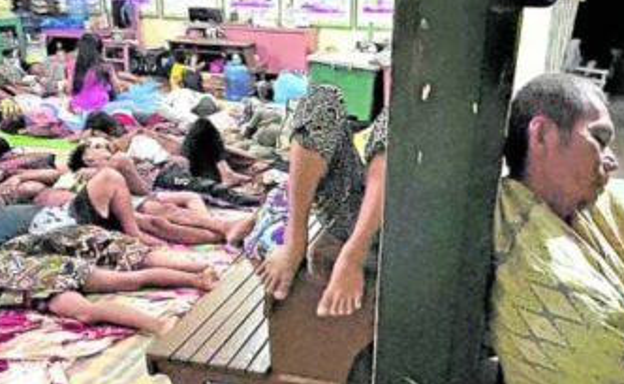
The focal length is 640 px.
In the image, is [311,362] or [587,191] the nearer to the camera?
[587,191]

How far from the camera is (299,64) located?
8.15 meters

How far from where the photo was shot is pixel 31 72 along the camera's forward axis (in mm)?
8014

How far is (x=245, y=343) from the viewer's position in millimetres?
1959

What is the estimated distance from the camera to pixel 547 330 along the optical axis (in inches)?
44.1

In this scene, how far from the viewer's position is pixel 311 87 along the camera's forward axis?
72.1 inches

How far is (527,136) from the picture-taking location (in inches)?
52.2

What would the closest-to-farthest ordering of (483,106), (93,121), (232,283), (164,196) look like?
(483,106), (232,283), (164,196), (93,121)

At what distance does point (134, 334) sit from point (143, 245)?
65cm

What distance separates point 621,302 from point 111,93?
6151 millimetres

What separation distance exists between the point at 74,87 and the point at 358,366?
5.66 meters

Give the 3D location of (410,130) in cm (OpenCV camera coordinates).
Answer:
(18, -11, 117)

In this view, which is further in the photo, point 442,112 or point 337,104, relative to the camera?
point 337,104

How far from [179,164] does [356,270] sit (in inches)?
116

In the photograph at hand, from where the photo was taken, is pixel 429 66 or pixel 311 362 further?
pixel 311 362

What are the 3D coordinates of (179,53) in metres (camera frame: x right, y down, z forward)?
(-1.69, -1.73, 8.36)

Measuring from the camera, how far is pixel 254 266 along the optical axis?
2581 millimetres

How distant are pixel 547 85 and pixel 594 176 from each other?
208mm

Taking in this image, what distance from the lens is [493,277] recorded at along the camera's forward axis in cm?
123

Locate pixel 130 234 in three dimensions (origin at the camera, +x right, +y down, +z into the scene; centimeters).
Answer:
(-94, 23, 332)

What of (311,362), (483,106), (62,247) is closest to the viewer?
(483,106)

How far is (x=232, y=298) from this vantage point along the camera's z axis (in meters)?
2.30

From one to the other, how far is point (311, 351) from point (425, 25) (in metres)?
1.01
